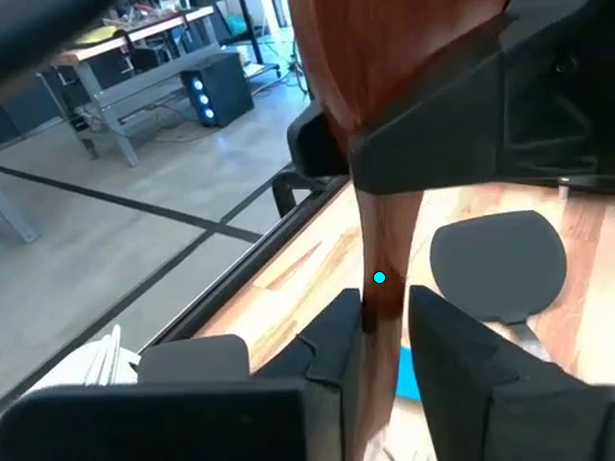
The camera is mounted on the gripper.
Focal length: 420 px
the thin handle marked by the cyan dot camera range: 9 cm
